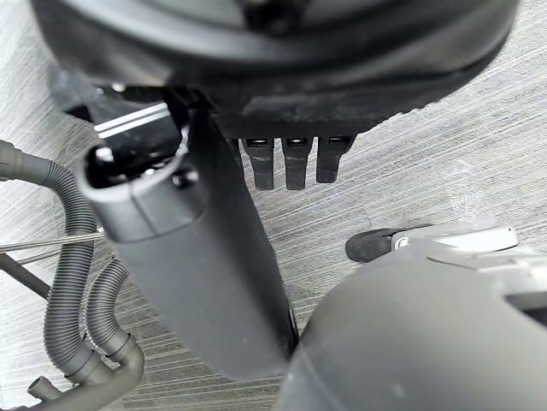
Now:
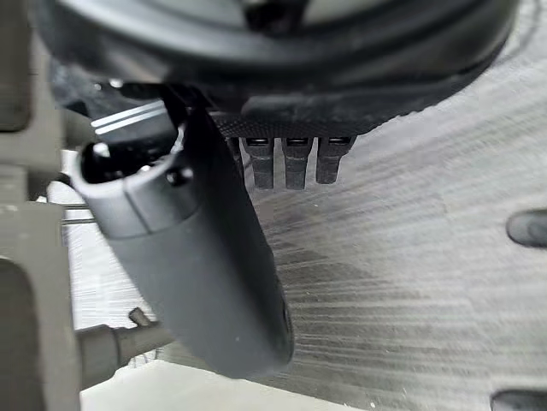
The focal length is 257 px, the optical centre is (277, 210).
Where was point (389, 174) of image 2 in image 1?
[320, 193]
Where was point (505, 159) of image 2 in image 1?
[414, 176]
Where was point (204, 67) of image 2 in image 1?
on the gripper
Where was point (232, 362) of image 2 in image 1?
on the gripper
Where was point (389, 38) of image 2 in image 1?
on the gripper
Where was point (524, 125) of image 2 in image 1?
[426, 147]
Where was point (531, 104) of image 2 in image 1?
[429, 128]
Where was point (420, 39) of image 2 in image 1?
on the gripper
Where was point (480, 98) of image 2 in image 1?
[389, 124]
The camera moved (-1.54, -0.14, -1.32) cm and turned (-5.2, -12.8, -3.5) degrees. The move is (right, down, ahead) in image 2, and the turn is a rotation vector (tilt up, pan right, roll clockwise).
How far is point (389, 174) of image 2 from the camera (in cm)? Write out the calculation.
Match in image 1: (320, 193)
Lens distortion: small
With the camera's turn undone = (320, 193) rotated by (5.2, 12.8, 3.5) degrees = (385, 172)
Disparity in x = 385 − 389 = -4 px, too small to triangulate
Estimated depth ≈ 60.1 cm
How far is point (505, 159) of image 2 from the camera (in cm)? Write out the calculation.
Match in image 1: (414, 176)
Lens distortion: small
With the camera's turn undone = (414, 176) rotated by (5.2, 12.8, 3.5) degrees = (506, 156)
Disparity in y = 156 − 159 = -3 px, too small to triangulate
Estimated depth ≈ 47.5 cm
